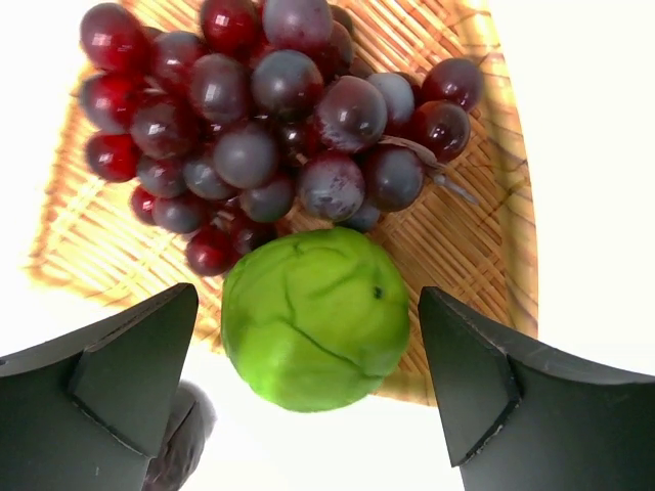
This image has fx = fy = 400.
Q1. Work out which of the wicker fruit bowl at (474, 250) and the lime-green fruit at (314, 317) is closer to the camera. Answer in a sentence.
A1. Pretty sure it's the lime-green fruit.

